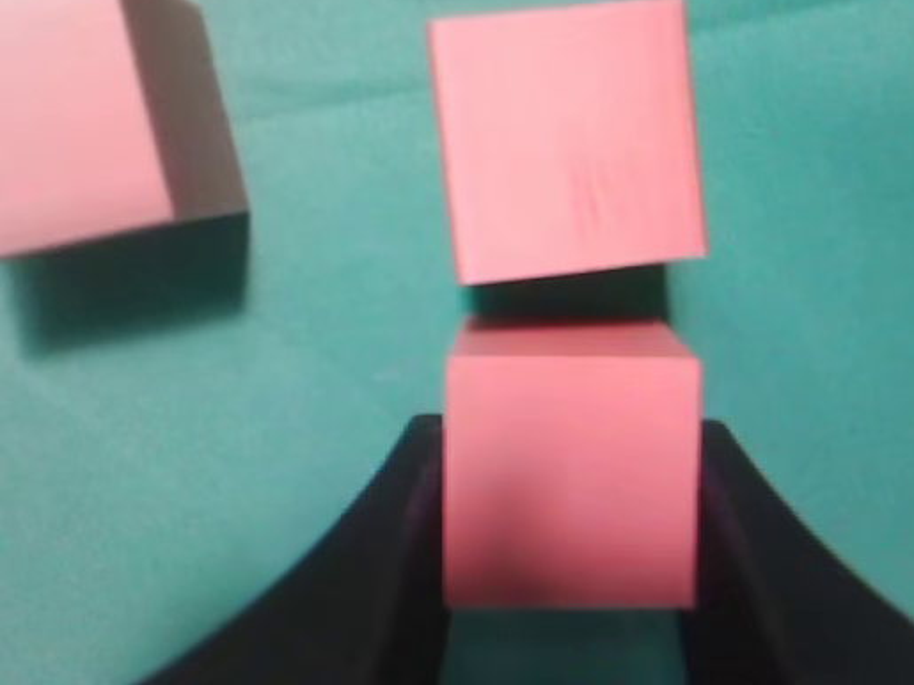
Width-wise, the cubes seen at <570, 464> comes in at 29mm.
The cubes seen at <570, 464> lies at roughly 100mm from the camera.
